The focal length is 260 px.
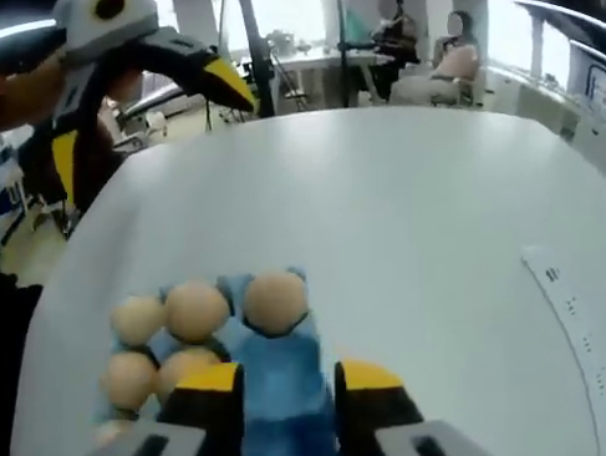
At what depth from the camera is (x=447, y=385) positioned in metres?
0.12

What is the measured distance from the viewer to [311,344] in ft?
0.42

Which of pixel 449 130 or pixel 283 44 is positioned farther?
pixel 283 44

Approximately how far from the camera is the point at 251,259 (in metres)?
0.22

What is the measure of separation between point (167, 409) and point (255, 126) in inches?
19.54

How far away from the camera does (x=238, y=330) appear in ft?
0.44

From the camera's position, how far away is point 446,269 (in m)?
0.19

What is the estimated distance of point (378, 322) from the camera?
0.16 m

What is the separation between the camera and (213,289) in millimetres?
152

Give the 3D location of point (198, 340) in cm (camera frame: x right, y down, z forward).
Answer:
(-5.7, 6.2, 12.6)

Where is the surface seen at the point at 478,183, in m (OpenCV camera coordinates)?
(0.225, -0.058, 0.277)

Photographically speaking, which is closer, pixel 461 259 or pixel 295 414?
pixel 295 414

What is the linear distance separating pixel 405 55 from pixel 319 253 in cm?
236.8

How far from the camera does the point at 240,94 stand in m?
0.15

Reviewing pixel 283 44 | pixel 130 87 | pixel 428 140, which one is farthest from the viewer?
pixel 283 44

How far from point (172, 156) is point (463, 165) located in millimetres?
483

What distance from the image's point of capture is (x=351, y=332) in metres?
0.16

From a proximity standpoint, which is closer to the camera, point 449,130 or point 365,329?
point 365,329

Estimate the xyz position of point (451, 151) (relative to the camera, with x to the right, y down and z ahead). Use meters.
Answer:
(0.230, -0.120, 0.347)

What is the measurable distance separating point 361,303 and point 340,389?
95 mm

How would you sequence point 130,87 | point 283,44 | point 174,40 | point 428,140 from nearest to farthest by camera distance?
1. point 174,40
2. point 130,87
3. point 428,140
4. point 283,44

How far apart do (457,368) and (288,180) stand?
25.9 centimetres

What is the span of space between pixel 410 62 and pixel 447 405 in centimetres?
250.6
